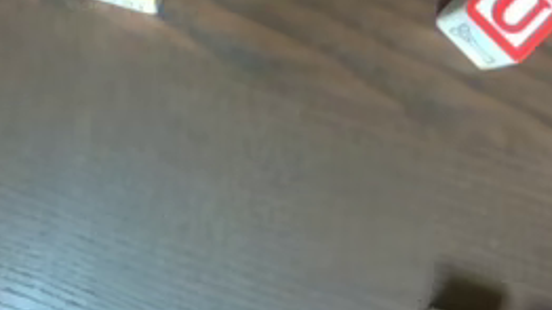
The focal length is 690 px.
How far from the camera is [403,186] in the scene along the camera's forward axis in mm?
298

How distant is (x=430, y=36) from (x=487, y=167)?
59 millimetres

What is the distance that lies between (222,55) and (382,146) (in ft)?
0.25

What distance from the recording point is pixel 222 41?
0.28 m

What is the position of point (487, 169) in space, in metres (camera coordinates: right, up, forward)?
(0.086, -0.006, 0.302)

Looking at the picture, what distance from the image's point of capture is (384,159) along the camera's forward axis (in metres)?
0.30

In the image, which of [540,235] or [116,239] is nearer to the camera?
[116,239]

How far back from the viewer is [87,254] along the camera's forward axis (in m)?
0.28

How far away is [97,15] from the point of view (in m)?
0.28

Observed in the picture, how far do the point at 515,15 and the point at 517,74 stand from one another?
39 mm

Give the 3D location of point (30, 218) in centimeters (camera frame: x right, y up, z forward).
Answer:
(-10.3, -2.7, 27.8)

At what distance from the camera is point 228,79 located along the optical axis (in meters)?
0.29

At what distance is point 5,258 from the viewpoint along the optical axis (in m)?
0.28

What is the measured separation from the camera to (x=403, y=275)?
0.30 meters

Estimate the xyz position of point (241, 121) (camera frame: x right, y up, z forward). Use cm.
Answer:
(-1.6, 1.4, 28.8)

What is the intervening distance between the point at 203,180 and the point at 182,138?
0.065 feet

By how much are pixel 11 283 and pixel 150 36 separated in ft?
0.39

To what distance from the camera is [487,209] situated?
0.30m

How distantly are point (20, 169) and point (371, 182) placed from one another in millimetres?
148

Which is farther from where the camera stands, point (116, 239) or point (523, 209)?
point (523, 209)
